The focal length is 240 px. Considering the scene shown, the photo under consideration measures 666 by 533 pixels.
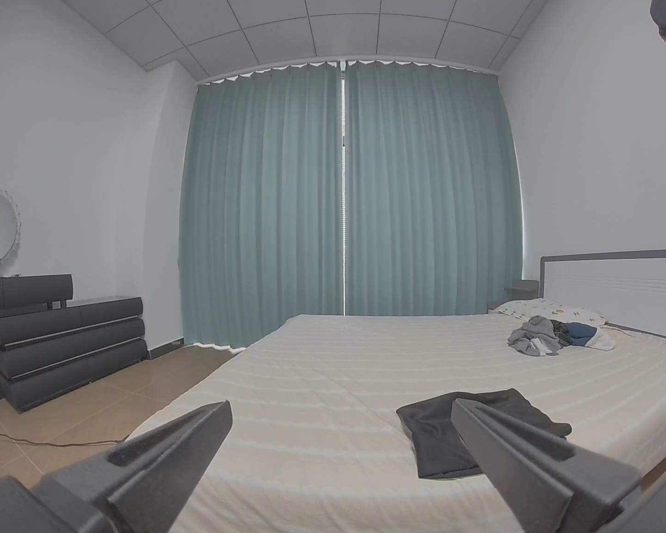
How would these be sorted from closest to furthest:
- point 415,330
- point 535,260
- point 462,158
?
point 415,330 < point 535,260 < point 462,158

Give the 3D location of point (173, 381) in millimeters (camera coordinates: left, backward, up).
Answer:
(1102, -1360, -765)

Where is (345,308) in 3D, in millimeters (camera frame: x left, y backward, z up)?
(-107, -2026, -354)

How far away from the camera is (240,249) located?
212.3 centimetres

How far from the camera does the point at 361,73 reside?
206.5cm

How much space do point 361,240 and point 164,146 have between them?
81.79 inches

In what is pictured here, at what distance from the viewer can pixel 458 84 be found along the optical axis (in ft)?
6.487

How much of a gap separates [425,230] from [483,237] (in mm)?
554

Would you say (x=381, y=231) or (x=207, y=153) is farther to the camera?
(x=207, y=153)

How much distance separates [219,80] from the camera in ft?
7.312

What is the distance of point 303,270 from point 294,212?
0.511 metres

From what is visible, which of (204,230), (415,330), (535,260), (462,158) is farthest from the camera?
(204,230)

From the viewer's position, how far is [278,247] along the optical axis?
2.089 m

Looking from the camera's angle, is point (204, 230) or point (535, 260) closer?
point (535, 260)

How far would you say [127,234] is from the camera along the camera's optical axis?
175.8 cm

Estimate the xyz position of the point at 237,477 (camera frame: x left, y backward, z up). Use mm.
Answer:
(152, -277, -322)

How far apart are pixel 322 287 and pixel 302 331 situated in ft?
2.710

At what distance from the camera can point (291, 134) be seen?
210.9 cm

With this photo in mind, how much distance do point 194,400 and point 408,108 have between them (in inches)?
102.69

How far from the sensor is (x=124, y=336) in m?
1.498

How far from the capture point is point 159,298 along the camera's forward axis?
6.267 feet

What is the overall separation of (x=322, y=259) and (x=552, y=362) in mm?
1718

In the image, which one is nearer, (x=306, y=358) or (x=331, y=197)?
(x=306, y=358)
